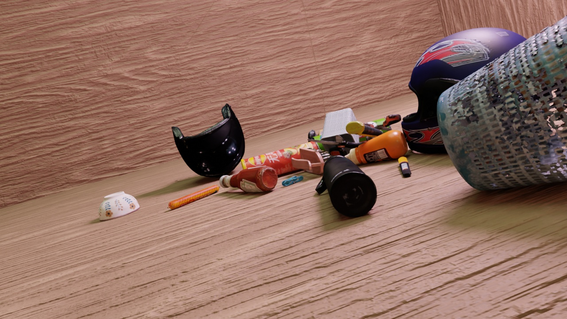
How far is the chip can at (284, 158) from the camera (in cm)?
112.1
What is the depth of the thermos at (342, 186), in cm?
70.8
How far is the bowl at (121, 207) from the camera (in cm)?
117.9
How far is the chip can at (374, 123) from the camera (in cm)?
124.4
